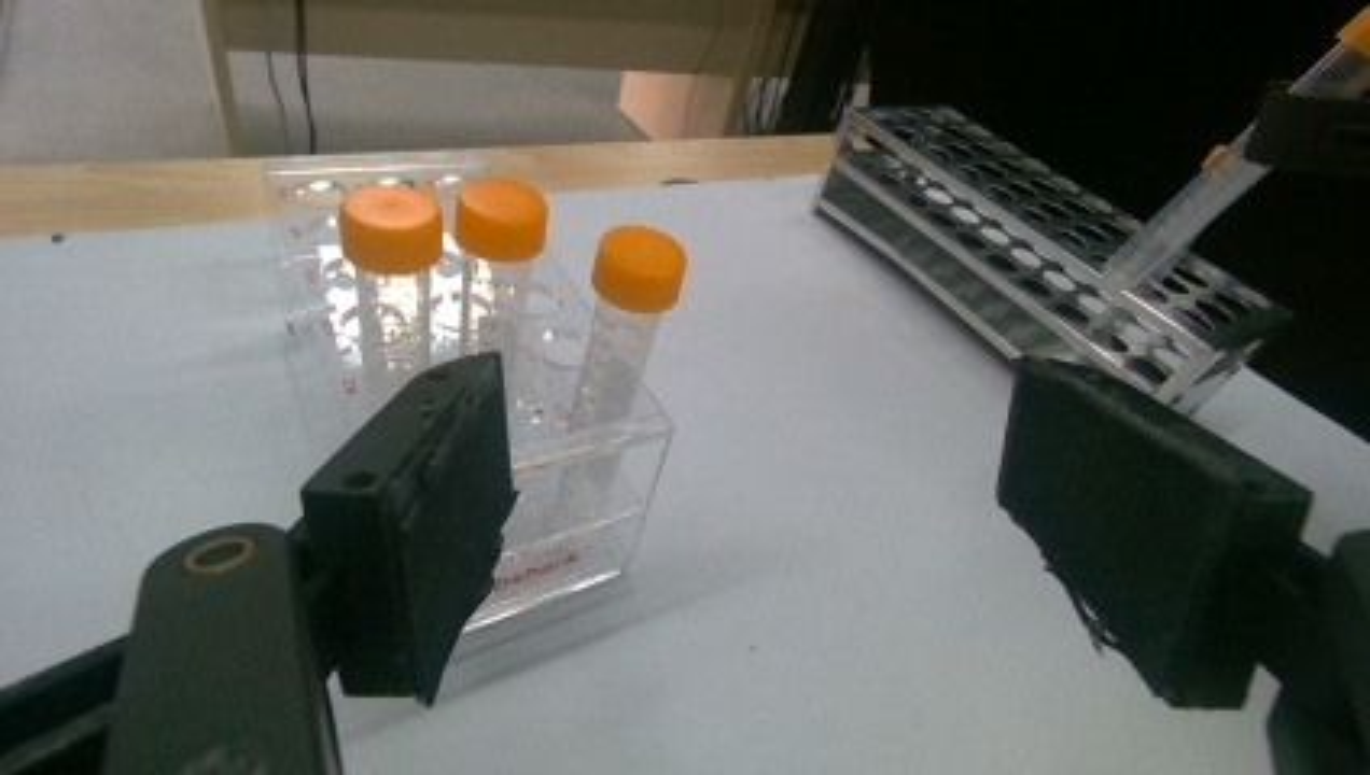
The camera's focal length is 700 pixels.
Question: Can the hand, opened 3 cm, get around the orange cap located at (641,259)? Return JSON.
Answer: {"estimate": true}

